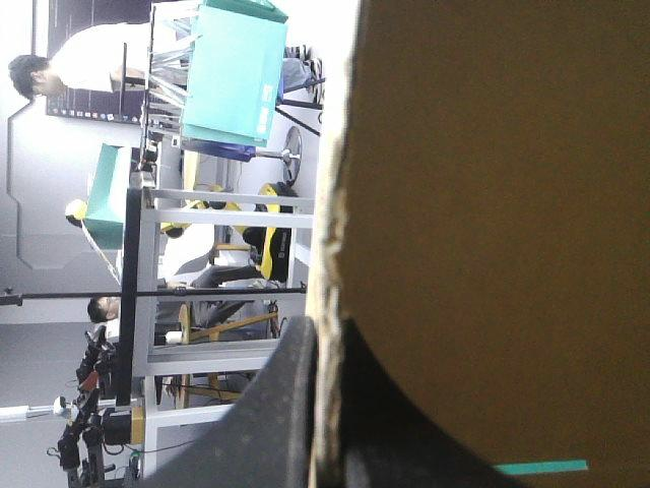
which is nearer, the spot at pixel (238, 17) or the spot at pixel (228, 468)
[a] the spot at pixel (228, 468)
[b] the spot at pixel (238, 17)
a
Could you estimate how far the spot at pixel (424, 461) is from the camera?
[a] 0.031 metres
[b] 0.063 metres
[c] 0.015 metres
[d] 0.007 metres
b
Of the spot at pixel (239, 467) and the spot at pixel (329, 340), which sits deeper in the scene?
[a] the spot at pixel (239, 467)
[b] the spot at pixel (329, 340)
b
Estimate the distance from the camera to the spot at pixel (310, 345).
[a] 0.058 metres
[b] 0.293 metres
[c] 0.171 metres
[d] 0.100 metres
d
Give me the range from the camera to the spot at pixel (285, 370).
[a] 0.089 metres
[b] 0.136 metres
a
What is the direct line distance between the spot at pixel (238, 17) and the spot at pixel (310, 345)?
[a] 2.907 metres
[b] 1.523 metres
a
